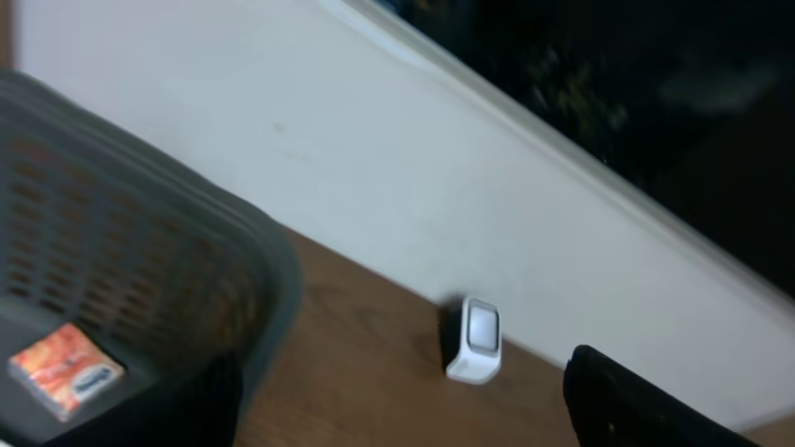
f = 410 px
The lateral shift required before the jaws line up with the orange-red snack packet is 31 centimetres to the left.
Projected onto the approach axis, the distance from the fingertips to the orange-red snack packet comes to 20 centimetres.
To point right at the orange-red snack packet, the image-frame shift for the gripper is down.
